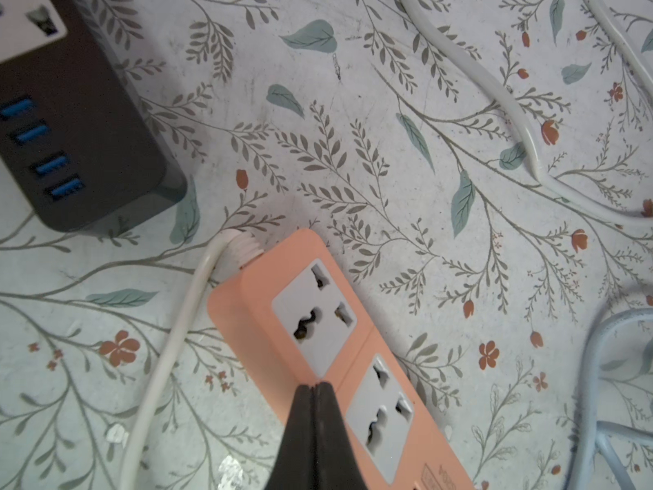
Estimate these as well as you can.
estimated depth of the peach power strip near 329,323 (centimetres) = 11.3
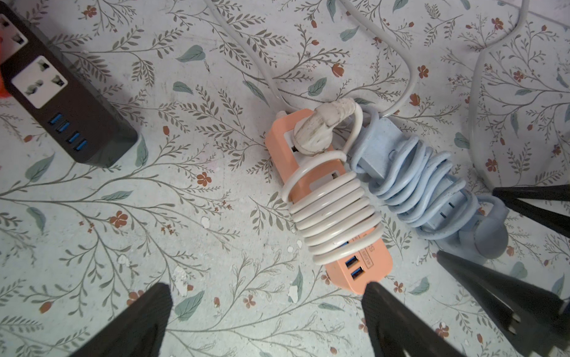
estimated depth of the black power strip near 70,120 (centimetres) = 17.0
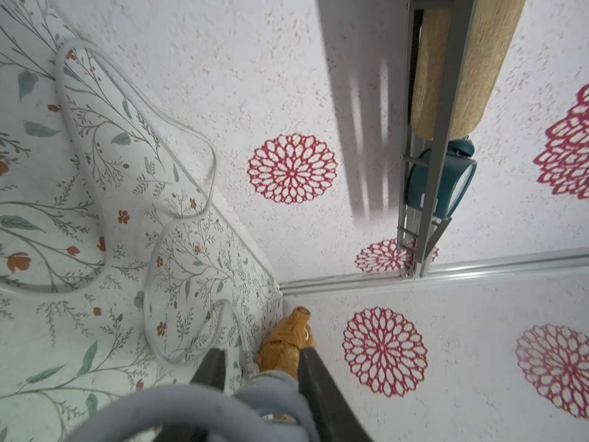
estimated depth of the spot at 143,161 (centimetres) = 30.7
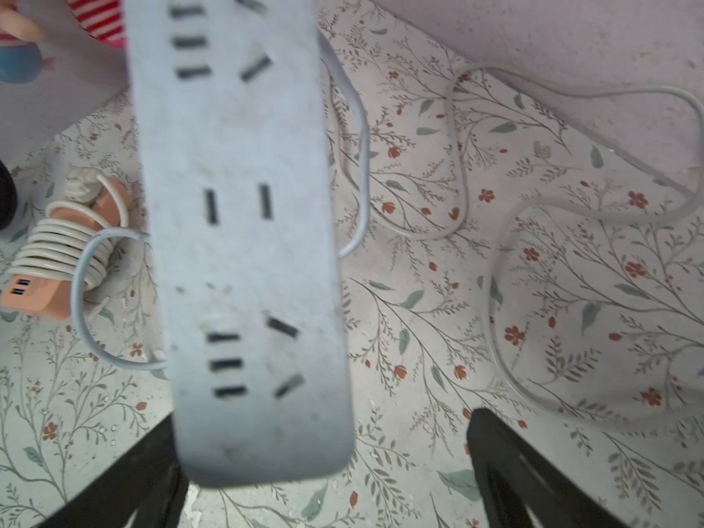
estimated depth of the strip near 251,255 (centimetres) = 6.5
